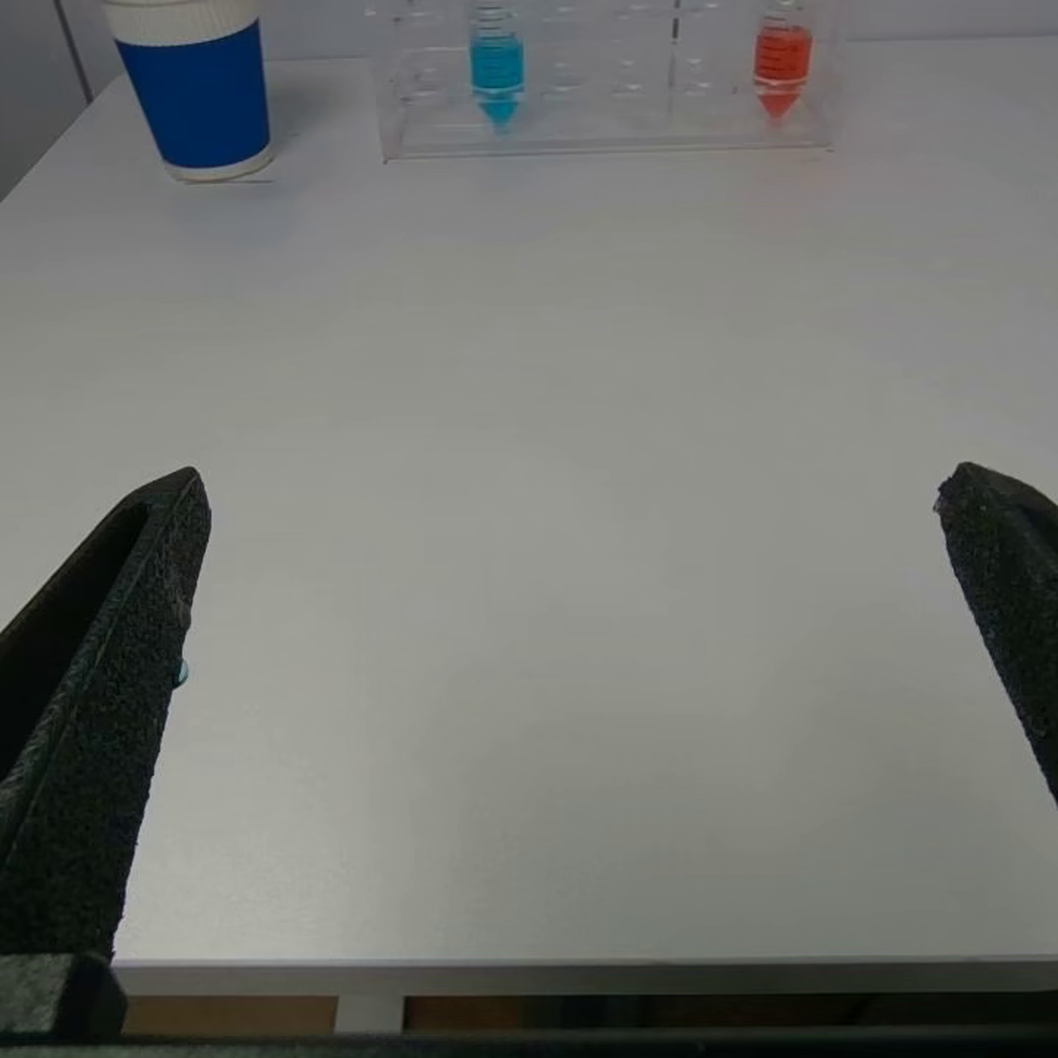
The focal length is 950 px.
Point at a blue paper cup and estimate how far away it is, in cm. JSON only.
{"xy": [219, 134], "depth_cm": 48.3}
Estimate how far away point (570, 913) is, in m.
0.212
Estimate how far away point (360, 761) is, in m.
0.242
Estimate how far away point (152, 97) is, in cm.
47.2
